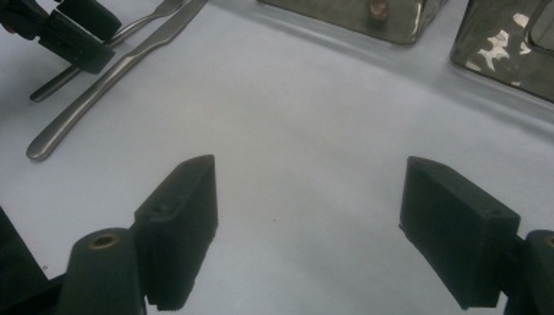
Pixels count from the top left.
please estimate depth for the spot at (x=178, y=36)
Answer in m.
0.275
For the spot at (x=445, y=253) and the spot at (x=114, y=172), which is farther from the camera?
spot at (x=114, y=172)
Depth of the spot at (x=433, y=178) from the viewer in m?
0.080
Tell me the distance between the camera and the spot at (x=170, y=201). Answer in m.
0.072
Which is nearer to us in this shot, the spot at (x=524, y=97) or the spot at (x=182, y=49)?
spot at (x=524, y=97)
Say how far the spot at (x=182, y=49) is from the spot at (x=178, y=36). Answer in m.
0.020
